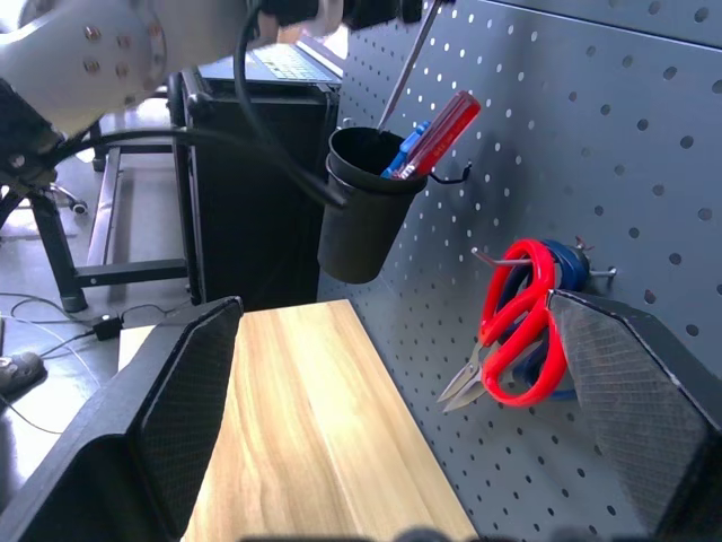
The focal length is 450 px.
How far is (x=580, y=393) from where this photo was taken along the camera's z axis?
0.093 m

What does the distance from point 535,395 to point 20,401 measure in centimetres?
140.9

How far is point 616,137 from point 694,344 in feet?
0.356

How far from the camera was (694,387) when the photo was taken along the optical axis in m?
0.064

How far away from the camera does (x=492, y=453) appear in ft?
1.140

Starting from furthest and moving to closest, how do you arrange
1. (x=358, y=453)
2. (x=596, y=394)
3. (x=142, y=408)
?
(x=358, y=453) > (x=596, y=394) > (x=142, y=408)

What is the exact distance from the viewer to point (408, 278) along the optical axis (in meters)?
0.453

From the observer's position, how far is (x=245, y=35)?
0.217 m

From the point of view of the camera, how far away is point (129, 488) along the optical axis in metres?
0.062

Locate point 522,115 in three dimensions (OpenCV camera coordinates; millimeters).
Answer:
(108, -102, 287)

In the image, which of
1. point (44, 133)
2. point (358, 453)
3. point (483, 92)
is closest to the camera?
point (44, 133)

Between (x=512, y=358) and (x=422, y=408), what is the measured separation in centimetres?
24.5

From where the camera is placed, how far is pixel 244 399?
46.8 centimetres

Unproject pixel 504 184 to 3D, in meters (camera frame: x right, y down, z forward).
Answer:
(0.103, -0.060, 0.306)

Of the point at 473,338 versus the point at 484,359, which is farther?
the point at 473,338

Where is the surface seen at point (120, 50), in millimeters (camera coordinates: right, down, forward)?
(-103, -97, 191)

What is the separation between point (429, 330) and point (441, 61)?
9.35 inches

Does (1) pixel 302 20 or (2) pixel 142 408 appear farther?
(1) pixel 302 20

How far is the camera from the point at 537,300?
0.216 m

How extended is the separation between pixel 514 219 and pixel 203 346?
26.1 centimetres

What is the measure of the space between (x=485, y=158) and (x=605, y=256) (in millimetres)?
120

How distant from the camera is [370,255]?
1.187 feet

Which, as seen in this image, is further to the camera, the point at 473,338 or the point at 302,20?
the point at 473,338
